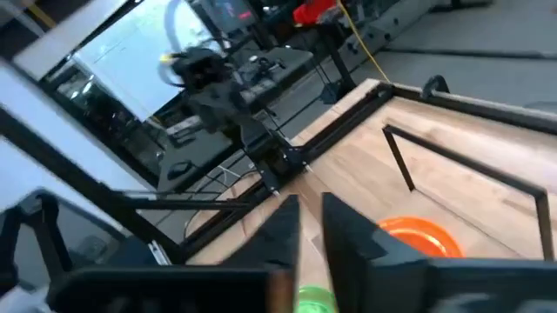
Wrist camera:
1. distance from camera to the surface at (104, 200)?
Options: 91.7 cm | 62.8 cm
62.8 cm
2. The surface at (372, 251) and the surface at (400, 184): distance?
Options: 73.6 cm | 52.4 cm
52.4 cm
3. The surface at (335, 219) — depth?
Options: 3.7 cm | 12.5 cm | 8.3 cm | 5.5 cm
8.3 cm
4. Of the surface at (400, 184) and the surface at (530, 57), is the latter farther from the camera?
Options: No | Yes
Yes
5. how much deeper in the frame is the surface at (117, 220) than the surface at (372, 251)
Options: 105.3 cm | 58.8 cm
58.8 cm
6. Can you tell how far the surface at (150, 48) is from the camera?
Options: 96.9 cm | 304.8 cm | 540.4 cm | 171.9 cm
304.8 cm
